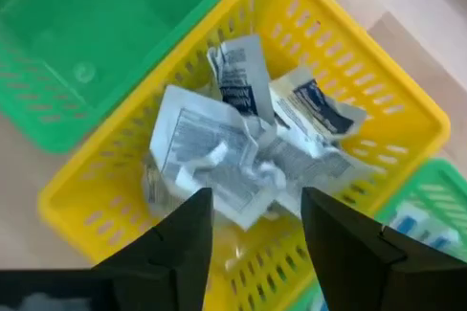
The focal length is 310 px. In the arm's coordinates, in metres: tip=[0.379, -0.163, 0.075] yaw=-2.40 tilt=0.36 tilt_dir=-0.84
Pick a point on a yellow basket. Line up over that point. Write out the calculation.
Yellow basket: at (93, 206)
Going straight down, the gripper lands at: (254, 188)
Offset right in the picture ~ -0.080 m
Offset up in the picture ~ -0.008 m
Picture right, in the arm's axes = (cos(yaw), sin(yaw)) = (cos(-2.40), sin(-2.40)) = (-0.737, -0.675)
Picture up, in the arm's axes = (-sin(yaw), cos(yaw)) = (0.675, -0.737)
Move = offset right * picture right + offset up * picture up = -0.080 * (-0.737, -0.675) + (-0.008) * (0.675, -0.737) = (0.054, 0.060) m
Goal = tip + move = (0.379, -0.163) + (0.054, 0.060) = (0.433, -0.103) m
Length of the move = sqrt(0.054**2 + 0.060**2) = 0.081 m
Already lined up (within 0.02 m)? 0.081 >= 0.02, so no
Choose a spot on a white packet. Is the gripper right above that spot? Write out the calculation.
White packet: at (237, 61)
Going straight down, the gripper lands at: (254, 188)
Offset right in the picture ~ -0.008 m
Offset up in the picture ~ 0.063 m
Picture right, in the arm's axes = (cos(yaw), sin(yaw)) = (cos(-2.40), sin(-2.40)) = (-0.737, -0.675)
Picture up, in the arm's axes = (-sin(yaw), cos(yaw)) = (0.675, -0.737)
Move = offset right * picture right + offset up * picture up = -0.008 * (-0.737, -0.675) + 0.063 * (0.675, -0.737) = (0.048, -0.041) m
Goal = tip + move = (0.379, -0.163) + (0.048, -0.041) = (0.427, -0.204) m
Length of the move = sqrt(0.048**2 + (-0.041)**2) = 0.063 m
Lined up (within 0.02 m)? 0.063 >= 0.02, so no
